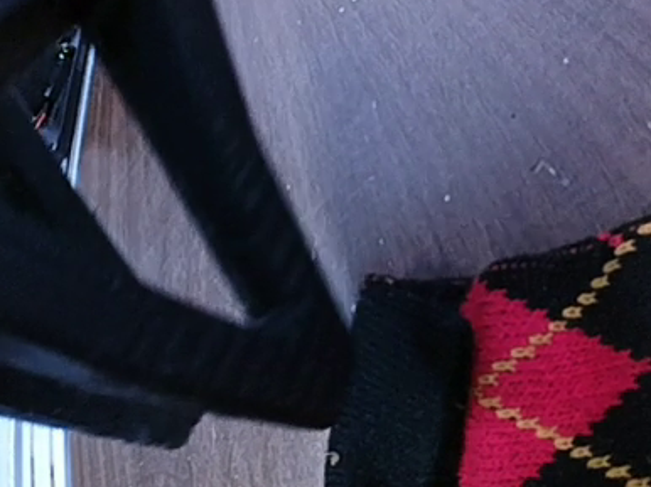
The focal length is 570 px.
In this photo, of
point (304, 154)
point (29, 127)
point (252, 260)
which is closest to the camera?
point (252, 260)

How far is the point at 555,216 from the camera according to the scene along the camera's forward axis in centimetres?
9.1

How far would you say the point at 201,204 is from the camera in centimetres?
7.0

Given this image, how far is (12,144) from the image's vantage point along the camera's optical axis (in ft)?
0.310

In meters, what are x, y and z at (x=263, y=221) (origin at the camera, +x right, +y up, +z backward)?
(-0.008, 0.003, -0.072)

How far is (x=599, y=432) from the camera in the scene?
6.8 cm

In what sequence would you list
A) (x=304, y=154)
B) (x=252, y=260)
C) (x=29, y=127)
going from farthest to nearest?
(x=304, y=154) → (x=29, y=127) → (x=252, y=260)

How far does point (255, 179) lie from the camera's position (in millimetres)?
71

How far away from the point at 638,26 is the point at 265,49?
12.3cm

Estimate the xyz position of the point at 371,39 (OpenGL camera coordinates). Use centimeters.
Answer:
(1.2, 5.3, -14.1)

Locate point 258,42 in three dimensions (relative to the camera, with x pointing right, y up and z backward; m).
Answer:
(-0.023, 0.068, -0.186)

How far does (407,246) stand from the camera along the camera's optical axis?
0.114m

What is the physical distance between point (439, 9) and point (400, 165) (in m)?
0.041

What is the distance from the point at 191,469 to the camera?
0.477 ft

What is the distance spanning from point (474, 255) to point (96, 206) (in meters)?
0.209

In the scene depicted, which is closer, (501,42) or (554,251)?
(554,251)

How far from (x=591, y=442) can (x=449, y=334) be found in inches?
1.11

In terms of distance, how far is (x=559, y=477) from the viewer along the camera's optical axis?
0.070 meters

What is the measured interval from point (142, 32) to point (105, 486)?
17.0 cm

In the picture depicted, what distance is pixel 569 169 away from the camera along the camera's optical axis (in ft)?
0.300

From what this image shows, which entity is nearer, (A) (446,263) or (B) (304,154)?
(A) (446,263)

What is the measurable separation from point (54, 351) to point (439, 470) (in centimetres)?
6.1
